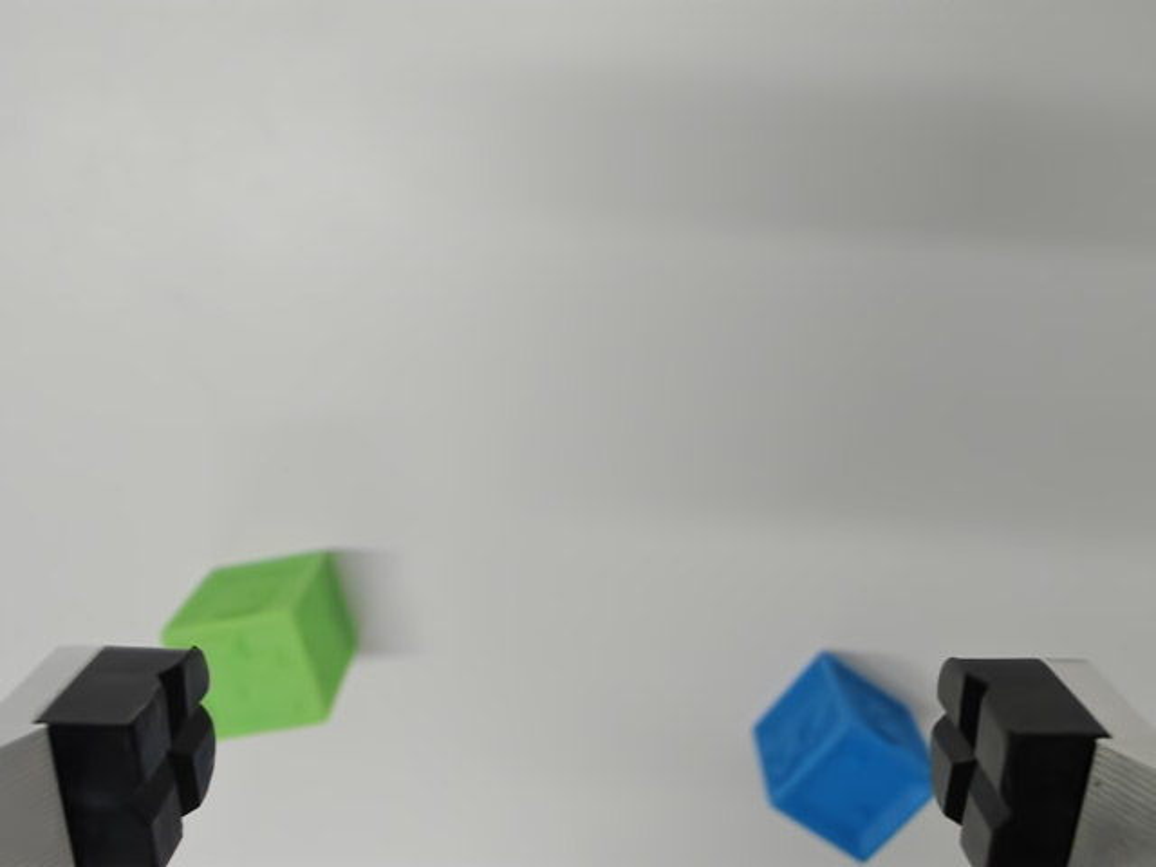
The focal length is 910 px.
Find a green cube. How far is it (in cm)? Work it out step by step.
Pixel: (268, 638)
Opposite edges: (247, 564), (275, 730)
Apparent size = √((275 − 247)² + (730 − 564)²) = 168 px
Physical size ≈ 7.4 cm
Depth = focal length × physical size / apparent size = 910 × 7.4 / 168 = 40.1 cm
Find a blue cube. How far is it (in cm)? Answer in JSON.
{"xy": [844, 755], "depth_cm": 39.5}
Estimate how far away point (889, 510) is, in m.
0.413
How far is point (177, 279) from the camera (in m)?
0.380
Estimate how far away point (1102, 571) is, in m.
0.423
